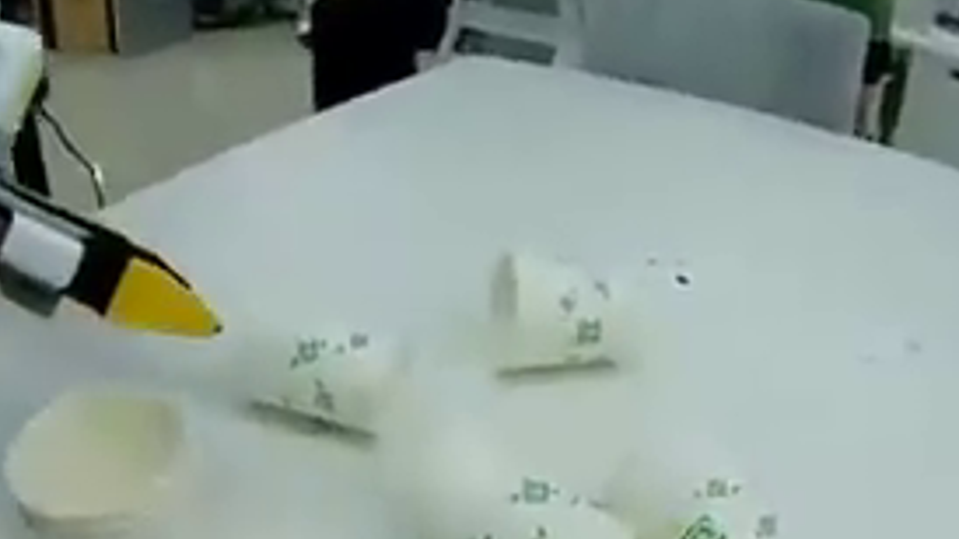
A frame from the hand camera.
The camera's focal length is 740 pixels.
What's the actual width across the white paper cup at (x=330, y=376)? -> 5.0 centimetres
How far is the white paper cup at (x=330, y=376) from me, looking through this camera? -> 38.4 centimetres
